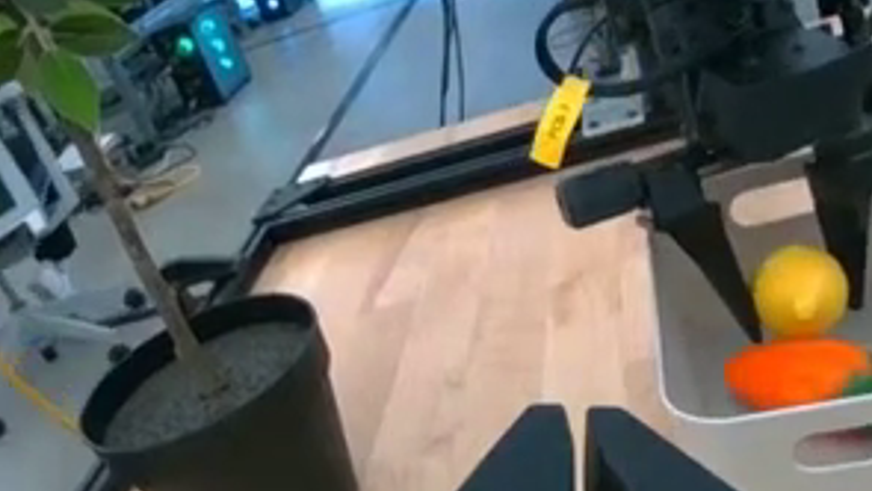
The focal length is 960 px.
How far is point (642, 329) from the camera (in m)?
0.54
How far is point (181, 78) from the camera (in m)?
4.75
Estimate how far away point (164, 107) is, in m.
4.71
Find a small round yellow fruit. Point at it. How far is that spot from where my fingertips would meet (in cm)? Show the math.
Where the fingertips would meet: at (584, 458), depth ≈ 11.0 cm
Small round yellow fruit: at (799, 291), depth ≈ 41.8 cm
Ahead = object depth - fingertip depth = 41.8 - 11.0 = 30.8 cm
Right of the fingertips ≈ 12.3 cm
Down from the fingertips ≈ -1.9 cm
Straight-line distance = sqrt(ahead^2 + right^2 + down^2) = sqrt(30.8^2 + 12.3^2 + (-1.9)^2) = 33.2 cm
